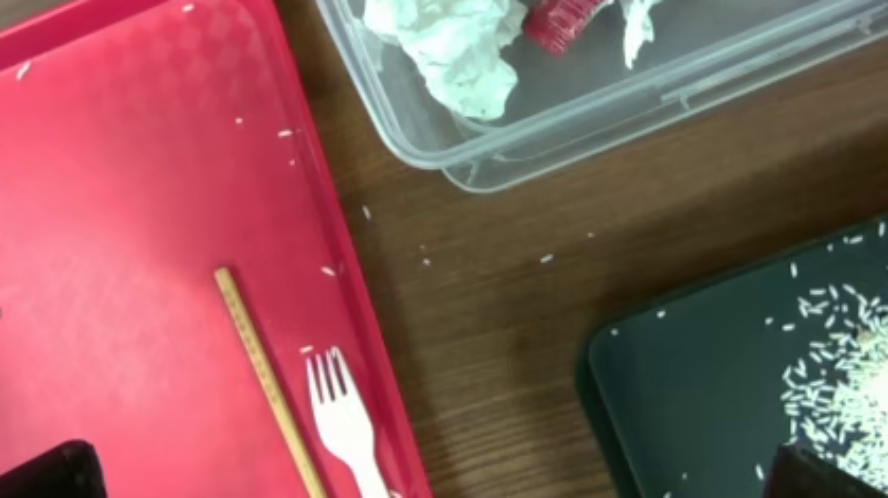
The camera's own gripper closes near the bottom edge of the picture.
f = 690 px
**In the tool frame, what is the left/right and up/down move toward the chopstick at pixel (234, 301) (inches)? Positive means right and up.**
[-4.0, -4.2]

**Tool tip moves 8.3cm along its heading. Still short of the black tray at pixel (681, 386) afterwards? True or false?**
true

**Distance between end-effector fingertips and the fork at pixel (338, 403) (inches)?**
9.7

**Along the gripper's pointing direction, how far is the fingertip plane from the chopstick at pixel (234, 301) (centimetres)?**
22.5

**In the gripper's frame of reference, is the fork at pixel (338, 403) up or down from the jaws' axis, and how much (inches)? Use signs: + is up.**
-5.7

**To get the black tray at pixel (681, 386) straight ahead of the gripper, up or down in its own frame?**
down

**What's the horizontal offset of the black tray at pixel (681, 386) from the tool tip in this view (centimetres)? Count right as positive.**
11.3

